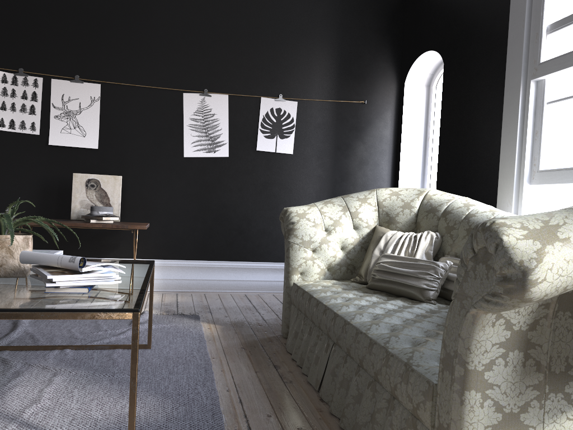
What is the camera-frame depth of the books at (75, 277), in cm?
206.7
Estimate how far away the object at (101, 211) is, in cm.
446.7
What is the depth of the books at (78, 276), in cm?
204.8
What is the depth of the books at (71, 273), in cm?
203.9
